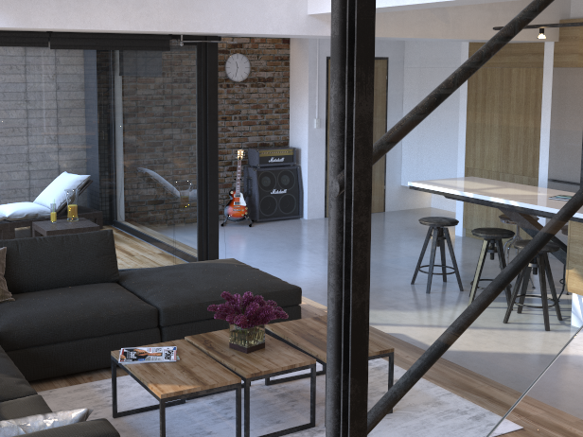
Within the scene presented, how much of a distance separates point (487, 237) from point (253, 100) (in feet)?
32.4

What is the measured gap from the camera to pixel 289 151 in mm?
10934

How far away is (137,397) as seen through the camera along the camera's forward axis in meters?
4.56

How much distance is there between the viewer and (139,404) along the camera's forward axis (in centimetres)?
447

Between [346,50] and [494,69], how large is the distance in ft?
0.76

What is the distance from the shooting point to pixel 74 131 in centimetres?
697

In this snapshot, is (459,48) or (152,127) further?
(152,127)

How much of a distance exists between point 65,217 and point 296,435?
3686mm

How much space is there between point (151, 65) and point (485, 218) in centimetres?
620

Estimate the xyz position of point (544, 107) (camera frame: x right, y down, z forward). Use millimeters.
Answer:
(353, -156, 1177)

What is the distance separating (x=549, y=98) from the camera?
118 centimetres

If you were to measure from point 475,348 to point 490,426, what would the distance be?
12cm

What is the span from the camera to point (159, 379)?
3.88m

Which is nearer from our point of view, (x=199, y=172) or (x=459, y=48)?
(x=459, y=48)

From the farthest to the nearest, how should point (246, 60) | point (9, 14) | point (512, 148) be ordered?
1. point (246, 60)
2. point (9, 14)
3. point (512, 148)

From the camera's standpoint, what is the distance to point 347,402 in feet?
3.57

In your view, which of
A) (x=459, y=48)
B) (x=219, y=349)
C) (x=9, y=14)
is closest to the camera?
(x=459, y=48)

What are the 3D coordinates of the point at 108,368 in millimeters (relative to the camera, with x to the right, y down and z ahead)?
(-1090, 891, 5009)

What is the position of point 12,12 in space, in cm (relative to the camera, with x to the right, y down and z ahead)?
(-194, -143, 572)

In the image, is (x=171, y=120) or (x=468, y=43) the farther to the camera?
(x=171, y=120)

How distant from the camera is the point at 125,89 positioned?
702cm

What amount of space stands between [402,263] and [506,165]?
0.70 feet

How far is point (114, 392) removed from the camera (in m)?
4.27
